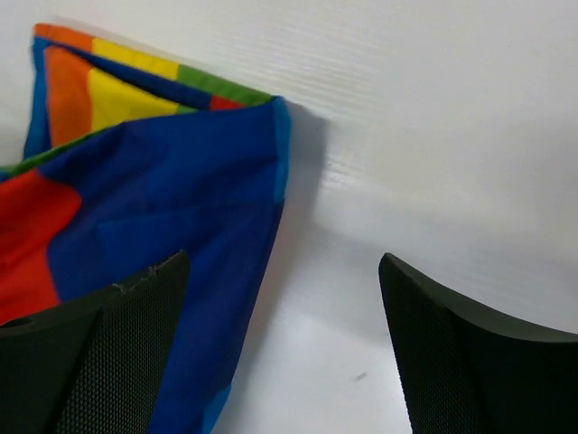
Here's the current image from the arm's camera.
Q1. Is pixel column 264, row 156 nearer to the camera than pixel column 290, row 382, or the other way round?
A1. pixel column 264, row 156

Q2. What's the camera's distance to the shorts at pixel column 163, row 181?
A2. 211mm

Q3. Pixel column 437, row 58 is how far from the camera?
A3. 204mm

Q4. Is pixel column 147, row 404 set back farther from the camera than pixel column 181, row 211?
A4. no

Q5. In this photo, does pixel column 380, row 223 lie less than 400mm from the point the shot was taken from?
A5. yes

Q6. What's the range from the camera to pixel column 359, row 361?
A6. 239mm

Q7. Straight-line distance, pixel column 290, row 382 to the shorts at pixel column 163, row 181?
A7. 165mm

